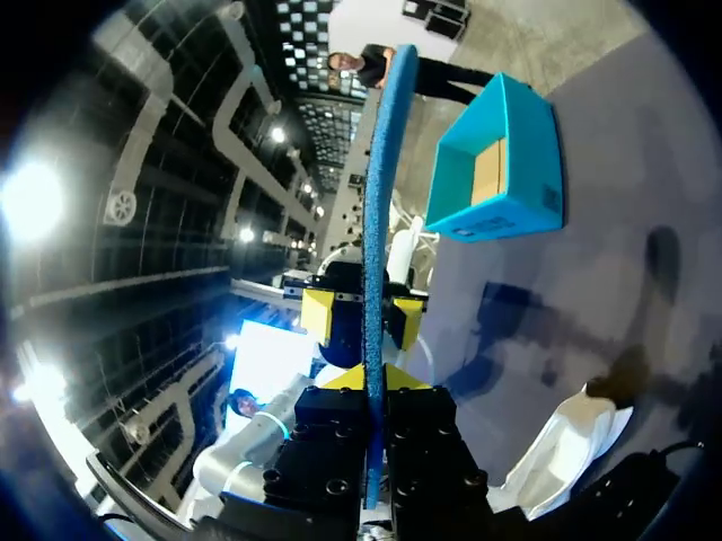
depth from camera for the surface at (344, 147)
Give it in meters.
6.89
Would you say the surface at (247, 178) is behind the edge-on insole at (375, 227), depth-wise, from the camera's view?
Yes.
What's the range from the camera to the surface at (423, 198)? Give it in meters.
3.77
